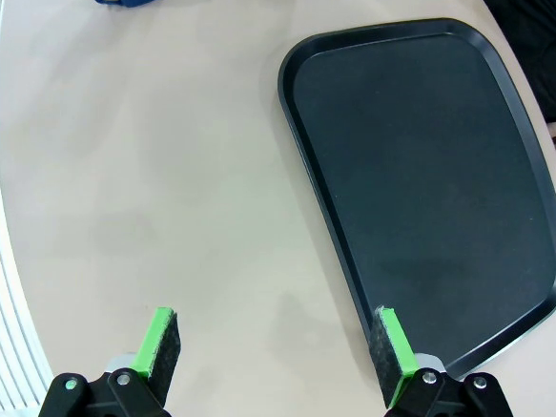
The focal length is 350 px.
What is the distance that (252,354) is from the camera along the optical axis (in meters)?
0.265

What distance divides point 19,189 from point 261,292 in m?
0.252

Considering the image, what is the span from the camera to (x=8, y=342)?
14.57 inches

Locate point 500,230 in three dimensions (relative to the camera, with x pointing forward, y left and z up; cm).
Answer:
(29.3, -22.2, -2.0)

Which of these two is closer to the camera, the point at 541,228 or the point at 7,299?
the point at 541,228

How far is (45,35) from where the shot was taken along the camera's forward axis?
0.285 m

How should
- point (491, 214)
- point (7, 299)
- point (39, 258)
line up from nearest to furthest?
point (39, 258), point (491, 214), point (7, 299)

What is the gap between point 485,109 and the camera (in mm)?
308

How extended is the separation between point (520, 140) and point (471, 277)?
6.49 inches

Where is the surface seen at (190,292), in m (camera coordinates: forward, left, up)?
(0.268, 0.071, -0.068)

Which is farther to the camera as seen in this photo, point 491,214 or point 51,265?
point 491,214

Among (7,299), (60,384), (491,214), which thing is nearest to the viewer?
(60,384)

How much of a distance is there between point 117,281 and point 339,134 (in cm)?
22.8

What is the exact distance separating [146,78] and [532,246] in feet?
1.392

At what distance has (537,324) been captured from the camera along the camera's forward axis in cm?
27.4

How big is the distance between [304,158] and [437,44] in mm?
205

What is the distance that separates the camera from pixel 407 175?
0.953ft

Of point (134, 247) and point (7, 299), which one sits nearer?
point (134, 247)

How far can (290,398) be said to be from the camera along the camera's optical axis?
263 mm

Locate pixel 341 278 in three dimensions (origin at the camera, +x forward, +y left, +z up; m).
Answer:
(0.279, -0.053, -0.058)

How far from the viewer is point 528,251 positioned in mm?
293

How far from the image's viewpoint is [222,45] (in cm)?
29.6

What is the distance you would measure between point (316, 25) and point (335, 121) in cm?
10.8
